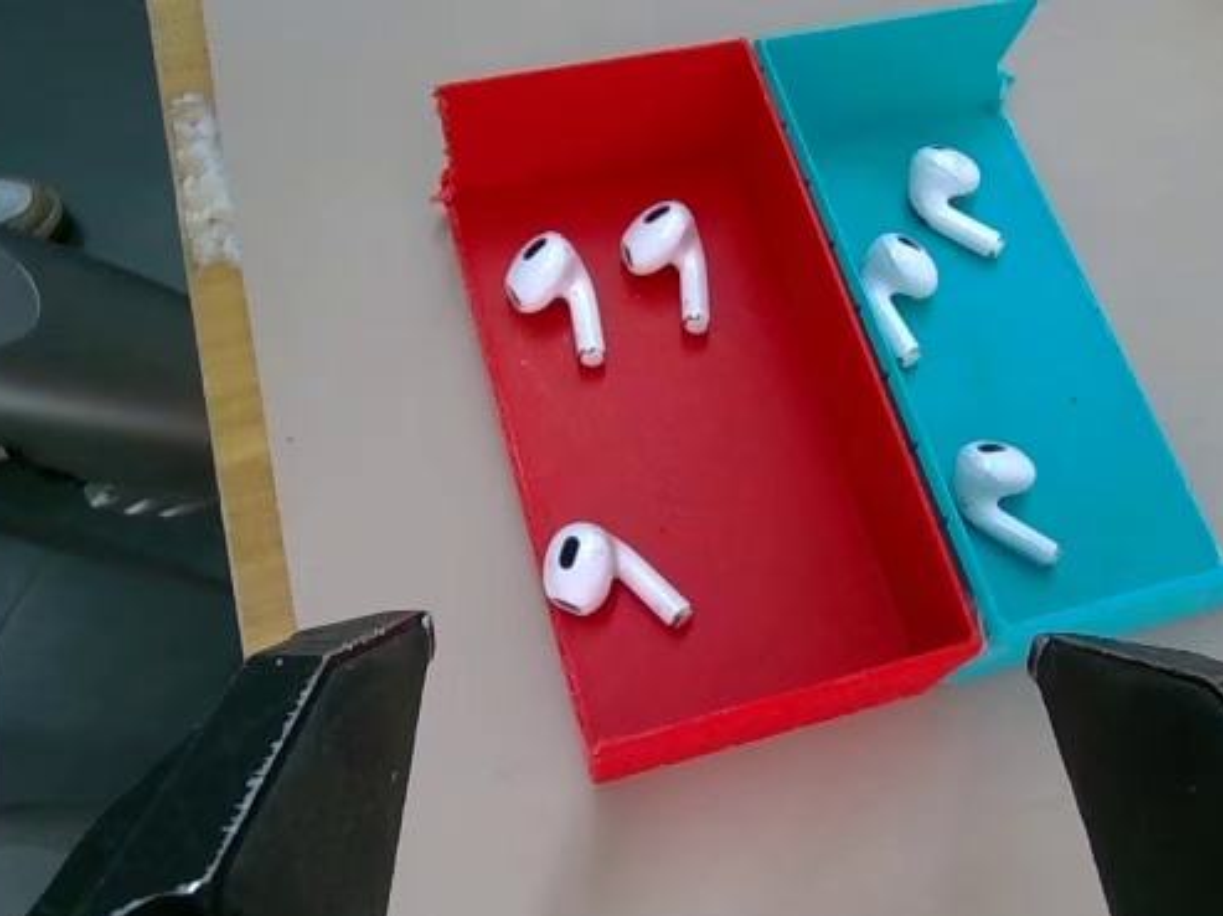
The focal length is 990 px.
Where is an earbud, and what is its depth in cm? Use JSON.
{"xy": [544, 271], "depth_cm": 22.4}
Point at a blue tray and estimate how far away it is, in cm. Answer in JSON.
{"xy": [1023, 366], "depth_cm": 23.9}
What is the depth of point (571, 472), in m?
0.221
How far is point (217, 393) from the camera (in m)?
0.228
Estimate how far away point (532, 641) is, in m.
0.210
